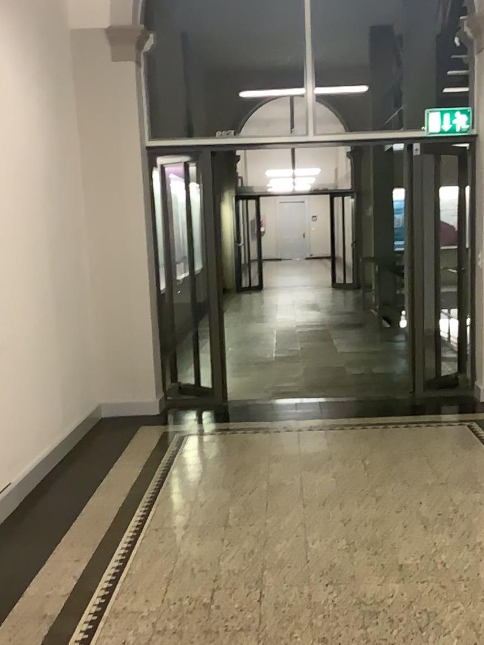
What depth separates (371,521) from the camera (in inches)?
177

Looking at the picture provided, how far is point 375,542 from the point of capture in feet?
13.8

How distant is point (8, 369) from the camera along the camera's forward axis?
16.6 ft

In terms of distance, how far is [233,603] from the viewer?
362 cm

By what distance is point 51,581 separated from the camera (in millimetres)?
3920
